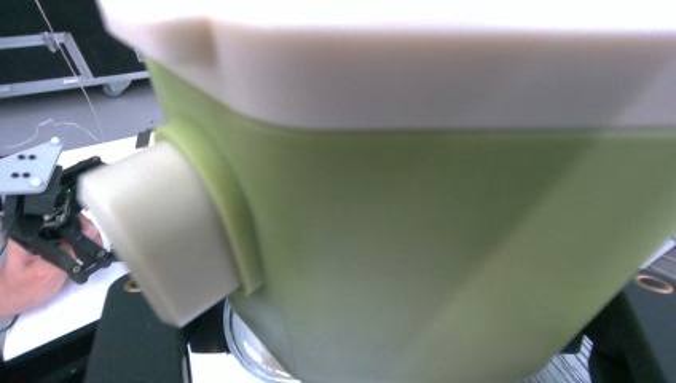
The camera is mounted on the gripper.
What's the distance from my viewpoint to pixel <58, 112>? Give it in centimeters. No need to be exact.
Roughly 165 cm.

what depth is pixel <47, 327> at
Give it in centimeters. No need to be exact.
The depth is 38 cm.

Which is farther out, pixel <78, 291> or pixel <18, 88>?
Farther: pixel <18, 88>

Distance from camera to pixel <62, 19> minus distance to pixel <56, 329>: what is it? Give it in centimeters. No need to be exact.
106 cm more distance.

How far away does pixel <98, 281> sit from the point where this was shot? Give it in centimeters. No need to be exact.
Estimated at 41 cm.

